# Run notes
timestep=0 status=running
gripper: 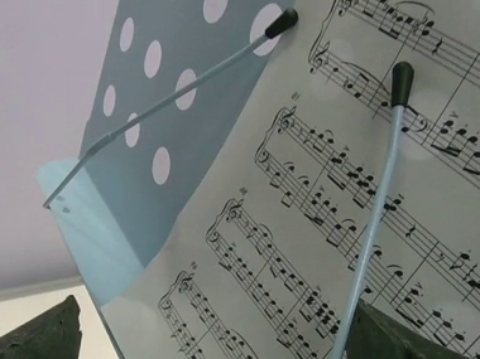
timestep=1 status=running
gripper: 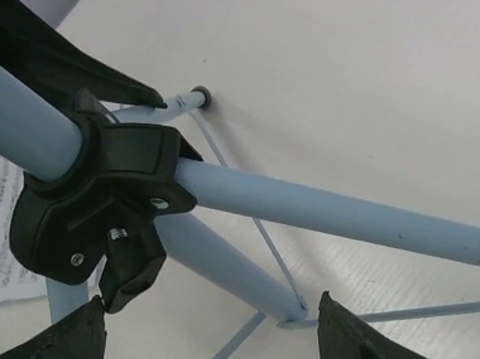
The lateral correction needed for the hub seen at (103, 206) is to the left.
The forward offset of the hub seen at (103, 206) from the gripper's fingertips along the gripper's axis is 2.0 cm.
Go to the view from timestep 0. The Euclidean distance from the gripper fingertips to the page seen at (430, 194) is 7.2 cm.
